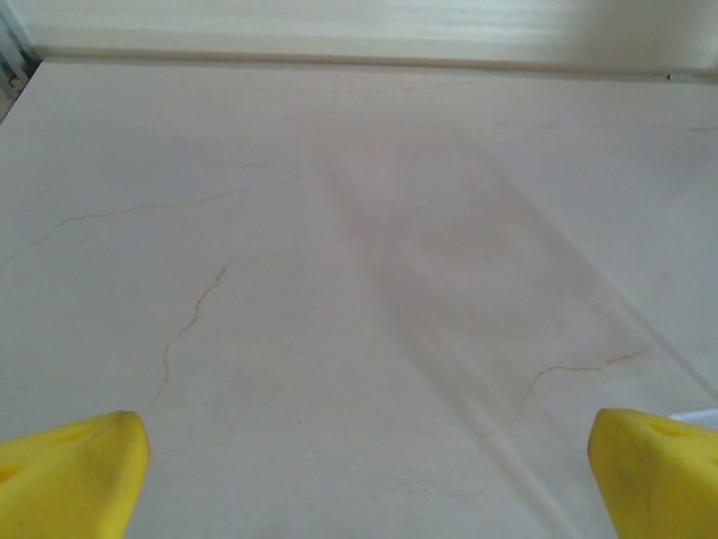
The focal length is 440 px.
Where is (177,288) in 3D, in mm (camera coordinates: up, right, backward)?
(-12, -118, -285)

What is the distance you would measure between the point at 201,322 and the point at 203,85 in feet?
0.79

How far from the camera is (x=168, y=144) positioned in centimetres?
35.6

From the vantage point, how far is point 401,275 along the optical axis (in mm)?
295

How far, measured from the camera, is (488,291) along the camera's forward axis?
0.955 ft

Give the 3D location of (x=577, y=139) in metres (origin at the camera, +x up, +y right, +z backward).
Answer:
(0.111, 0.187, -0.376)

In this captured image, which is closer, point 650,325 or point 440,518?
point 440,518

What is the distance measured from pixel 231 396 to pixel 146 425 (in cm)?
4.7

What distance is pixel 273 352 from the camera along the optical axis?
26.3 cm

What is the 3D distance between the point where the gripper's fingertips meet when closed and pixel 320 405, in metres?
0.16

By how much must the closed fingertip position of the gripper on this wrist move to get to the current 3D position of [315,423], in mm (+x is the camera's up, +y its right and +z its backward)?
(-50, -26, -148)

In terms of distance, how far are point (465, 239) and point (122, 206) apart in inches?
9.80

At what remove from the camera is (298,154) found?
1.164 feet

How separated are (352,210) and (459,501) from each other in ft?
0.65

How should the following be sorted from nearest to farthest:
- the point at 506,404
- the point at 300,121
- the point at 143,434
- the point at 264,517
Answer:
the point at 143,434 < the point at 264,517 < the point at 506,404 < the point at 300,121

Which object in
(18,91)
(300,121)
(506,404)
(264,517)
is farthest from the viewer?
(18,91)

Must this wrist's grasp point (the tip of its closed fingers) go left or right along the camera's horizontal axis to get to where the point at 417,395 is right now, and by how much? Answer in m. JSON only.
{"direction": "right", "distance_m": 0.032}

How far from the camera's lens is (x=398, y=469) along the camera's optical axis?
231mm

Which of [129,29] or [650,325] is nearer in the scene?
[650,325]

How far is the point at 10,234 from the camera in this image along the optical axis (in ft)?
0.99

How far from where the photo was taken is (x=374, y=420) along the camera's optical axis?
0.800ft

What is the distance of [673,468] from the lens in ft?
0.23

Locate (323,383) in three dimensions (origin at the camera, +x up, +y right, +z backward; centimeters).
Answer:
(-6.6, -2.1, -25.4)

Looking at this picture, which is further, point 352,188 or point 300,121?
point 300,121

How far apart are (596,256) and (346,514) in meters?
0.24

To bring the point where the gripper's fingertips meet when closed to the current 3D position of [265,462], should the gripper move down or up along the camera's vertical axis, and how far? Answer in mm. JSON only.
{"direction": "down", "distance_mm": 66}

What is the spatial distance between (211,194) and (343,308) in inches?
5.40
